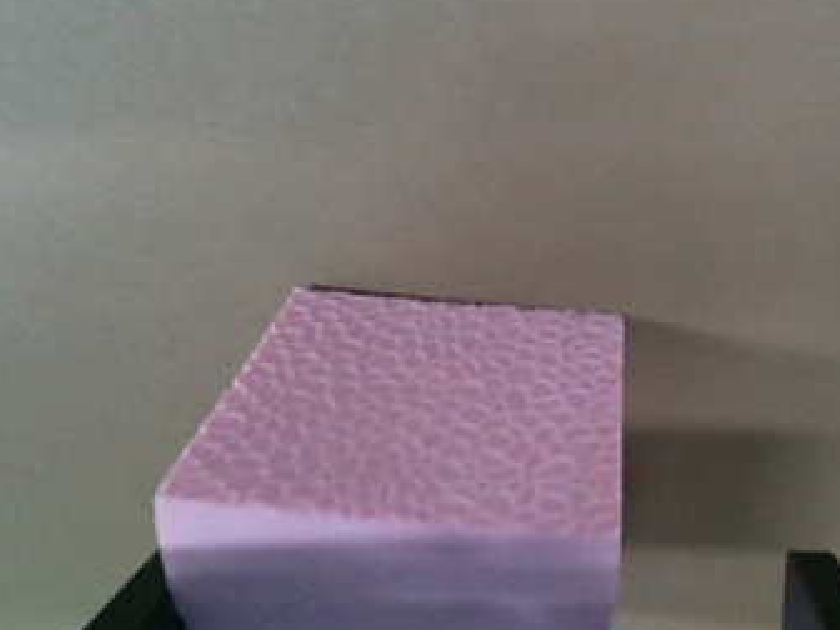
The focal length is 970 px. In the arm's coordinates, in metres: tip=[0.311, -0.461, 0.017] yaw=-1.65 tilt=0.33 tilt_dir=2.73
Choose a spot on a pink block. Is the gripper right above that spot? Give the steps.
Pink block: at (391, 511)
Spot straight below the gripper: (502, 599)
Gap right in the picture ~ -0.008 m
Gap up in the picture ~ 0.040 m
Picture right, in the arm's axes = (cos(yaw), sin(yaw)) = (cos(-1.65), sin(-1.65)) = (-0.079, -0.997)
Picture up, in the arm's axes = (-sin(yaw), cos(yaw)) = (0.997, -0.079)
Move = gap right * picture right + gap up * picture up = -0.008 * (-0.079, -0.997) + 0.040 * (0.997, -0.079) = (0.041, 0.005) m
Target = tip + move = (0.311, -0.461) + (0.041, 0.005) = (0.352, -0.456) m
Length of the move = sqrt(0.041**2 + 0.005**2) = 0.041 m
Lined up (within 0.02 m)? 0.041 >= 0.02, so no
